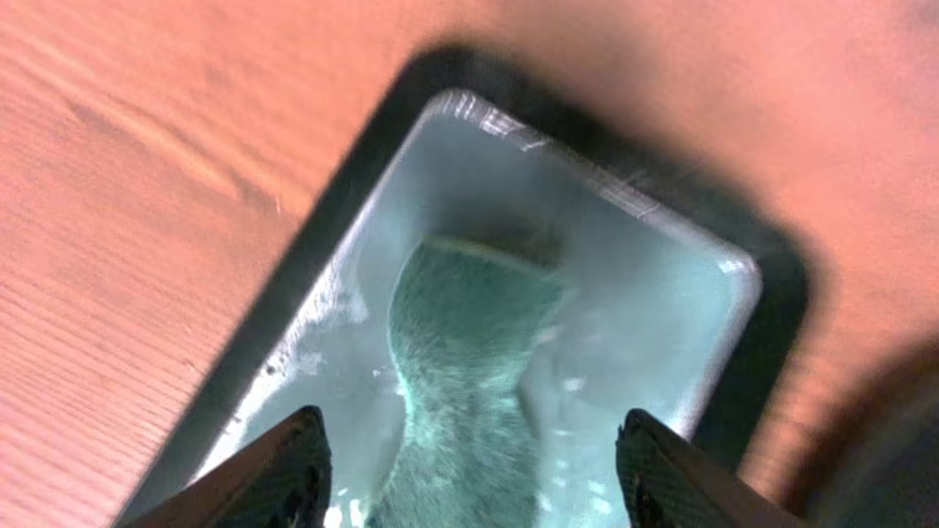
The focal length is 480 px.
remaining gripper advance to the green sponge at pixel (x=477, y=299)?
roughly 8.6 cm

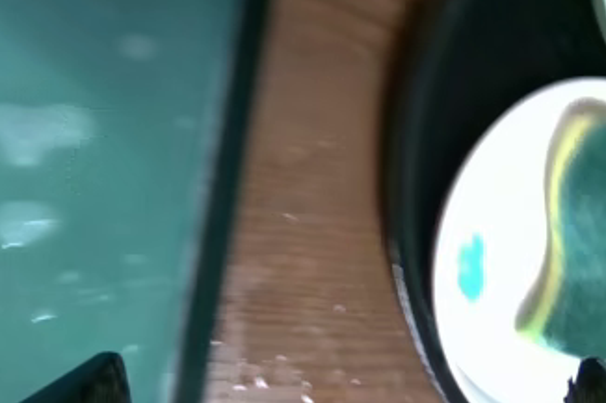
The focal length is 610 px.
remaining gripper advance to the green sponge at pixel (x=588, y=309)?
roughly 16.9 cm

